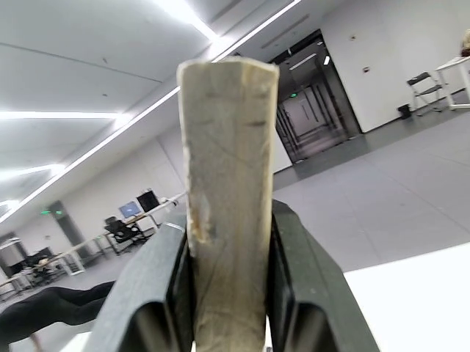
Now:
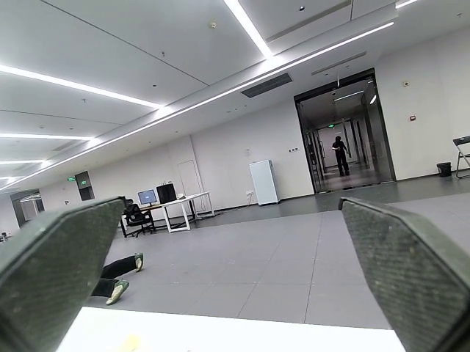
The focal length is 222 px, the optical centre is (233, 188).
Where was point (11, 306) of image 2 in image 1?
on the gripper
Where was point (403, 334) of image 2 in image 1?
on the gripper
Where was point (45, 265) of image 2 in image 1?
on the gripper
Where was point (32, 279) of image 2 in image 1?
on the gripper
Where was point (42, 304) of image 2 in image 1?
on the gripper
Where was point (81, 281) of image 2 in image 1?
on the gripper
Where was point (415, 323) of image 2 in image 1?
on the gripper
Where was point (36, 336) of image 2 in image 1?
on the gripper
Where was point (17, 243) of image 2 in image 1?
on the gripper
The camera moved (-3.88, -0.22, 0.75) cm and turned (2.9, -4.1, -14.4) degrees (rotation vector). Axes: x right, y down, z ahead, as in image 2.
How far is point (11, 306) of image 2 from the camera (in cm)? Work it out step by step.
Same point in image 1: it moves with the camera, so can't triangulate
Depth ≈ 4.5 cm
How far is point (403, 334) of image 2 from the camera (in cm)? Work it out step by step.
Same point in image 1: it moves with the camera, so can't triangulate
Depth ≈ 6.2 cm
